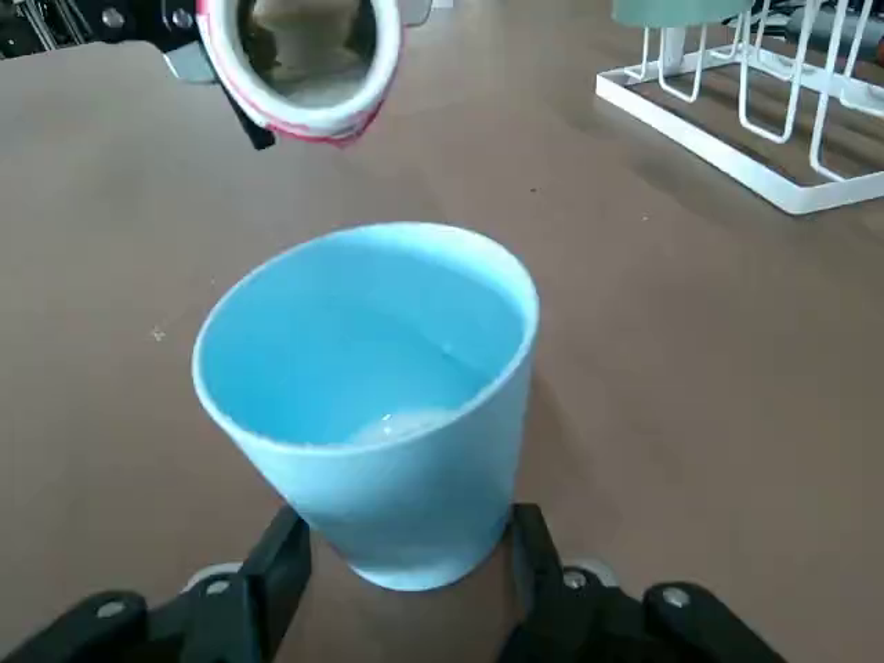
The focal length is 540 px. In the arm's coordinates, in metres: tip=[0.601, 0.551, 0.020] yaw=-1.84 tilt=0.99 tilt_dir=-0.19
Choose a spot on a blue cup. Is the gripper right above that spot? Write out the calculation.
Blue cup: pixel (401, 485)
Where the gripper would land: (421, 543)
Offset right in the picture ≈ 0.007 m, ignoring height (the point only appears left of the landing spot because of the viewpoint)
Offset up in the picture ≈ -0.024 m, ignoring height (the point only appears above the landing spot because of the viewpoint)
Picture right, in the arm's axes = (cos(yaw), sin(yaw)) = (cos(-1.84), sin(-1.84)) = (-0.266, -0.964)
Picture up, in the arm's axes = (-sin(yaw), cos(yaw)) = (0.964, -0.266)
Move = offset right * picture right + offset up * picture up = 0.007 * (-0.266, -0.964) + (-0.024) * (0.964, -0.266) = (-0.025, 0.000) m
New position = tip + move = (0.601, 0.551) + (-0.025, 0.000) = (0.576, 0.551) m
Length of the move = sqrt((-0.025)^2 + 0.000^2) = 0.025 m
Lined up (within 0.02 m)? 0.025 >= 0.02, so no
